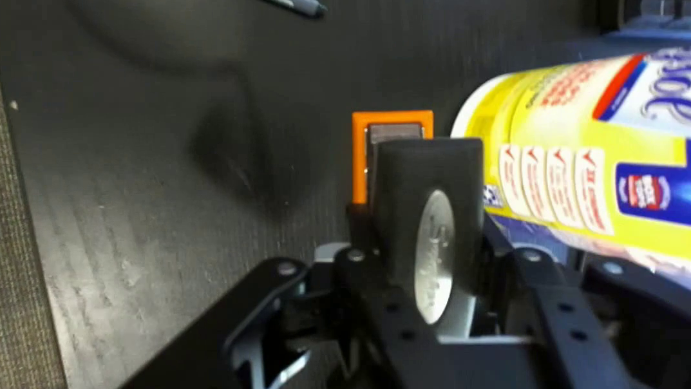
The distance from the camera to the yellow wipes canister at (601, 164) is 0.205 m.
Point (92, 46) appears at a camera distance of 0.232 m.
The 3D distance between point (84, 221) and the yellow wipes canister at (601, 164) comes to 0.247 m.
